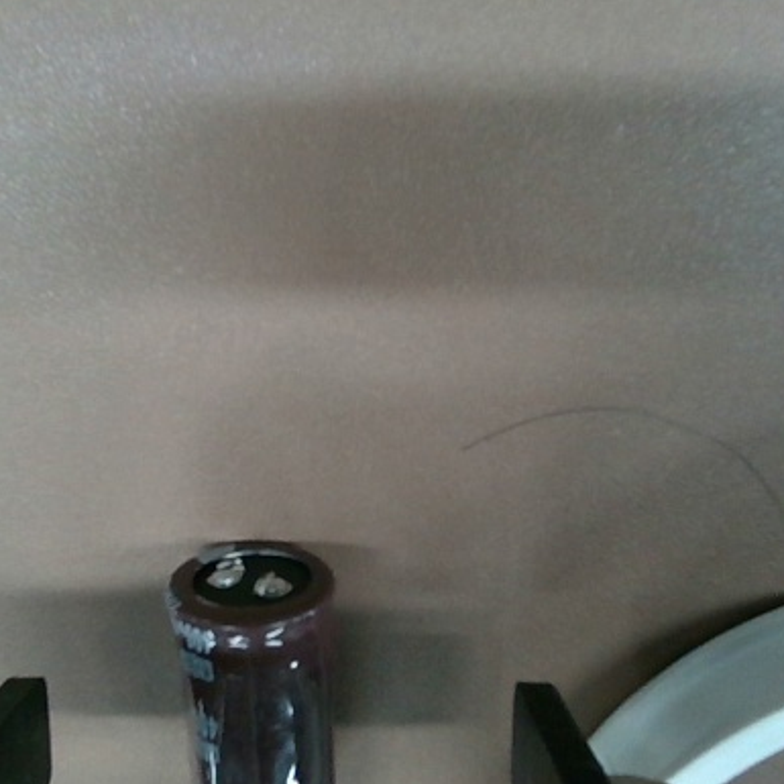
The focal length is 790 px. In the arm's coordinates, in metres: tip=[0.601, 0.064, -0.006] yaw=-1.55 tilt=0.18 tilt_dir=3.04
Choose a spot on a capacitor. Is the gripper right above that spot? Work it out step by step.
Capacitor: pixel (249, 713)
Going straight down, the gripper lands at: (280, 724)
Error right in the picture ≈ -0.003 m
Error up in the picture ≈ 0.020 m
Picture right, in the arm's axes = (cos(yaw), sin(yaw)) = (cos(-1.55), sin(-1.55)) = (0.021, -1.000)
Picture up, in the arm's axes = (-sin(yaw), cos(yaw)) = (1.000, 0.021)
Move = error right × picture right + error up × picture up = -0.003 × (0.021, -1.000) + 0.020 × (1.000, 0.021) = (0.020, 0.003) m
Target = tip + move = (0.601, 0.064) + (0.020, 0.003) = (0.621, 0.067) m
Distance to move = √(0.020² + 0.003²) = 0.02022 m
Lined up (within 0.02 m)? 0.02022 ≥ 0.02, so no
